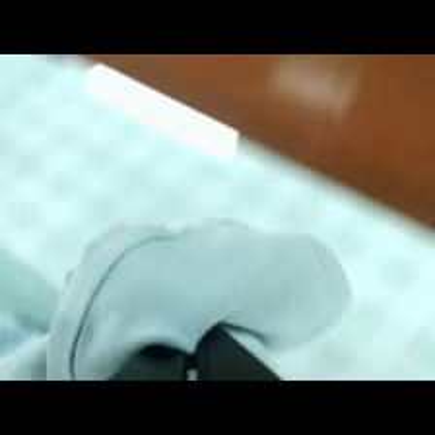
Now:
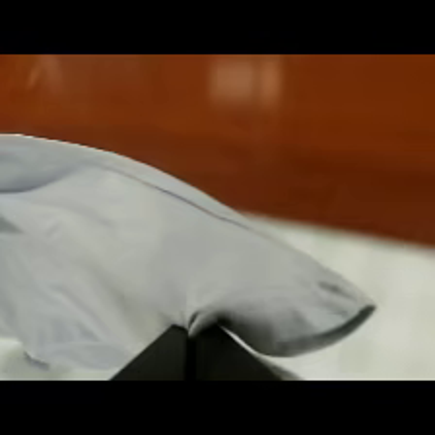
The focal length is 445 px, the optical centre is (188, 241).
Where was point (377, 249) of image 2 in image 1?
out of view
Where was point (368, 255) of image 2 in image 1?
out of view
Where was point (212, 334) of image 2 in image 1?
on the gripper
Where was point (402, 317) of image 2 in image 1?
out of view
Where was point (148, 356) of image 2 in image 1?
on the gripper
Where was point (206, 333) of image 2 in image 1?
on the gripper
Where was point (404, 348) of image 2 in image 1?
out of view
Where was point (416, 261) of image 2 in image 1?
out of view
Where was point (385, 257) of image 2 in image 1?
out of view
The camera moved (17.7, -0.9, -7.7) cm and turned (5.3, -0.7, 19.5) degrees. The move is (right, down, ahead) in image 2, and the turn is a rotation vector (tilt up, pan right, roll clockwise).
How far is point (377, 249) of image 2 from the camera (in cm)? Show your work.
In image 1: out of view, so can't triangulate
Estimated depth ≈ 63.0 cm
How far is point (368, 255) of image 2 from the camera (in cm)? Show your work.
In image 1: out of view, so can't triangulate
Estimated depth ≈ 62.8 cm
